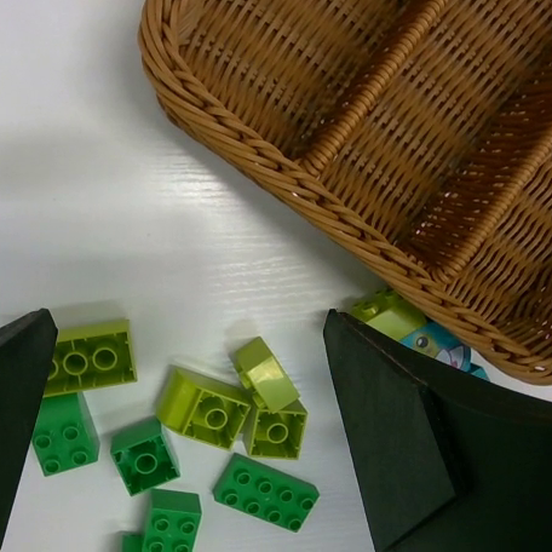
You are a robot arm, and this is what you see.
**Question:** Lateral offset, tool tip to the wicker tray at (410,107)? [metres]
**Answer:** Right: 0.126 meters.

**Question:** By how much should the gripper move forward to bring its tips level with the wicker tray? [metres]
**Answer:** Approx. 0.163 meters.

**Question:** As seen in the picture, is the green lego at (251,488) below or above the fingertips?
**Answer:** Below.

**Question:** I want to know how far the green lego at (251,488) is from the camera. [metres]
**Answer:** Approx. 0.303 meters.

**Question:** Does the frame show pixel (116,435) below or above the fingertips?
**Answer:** Below.

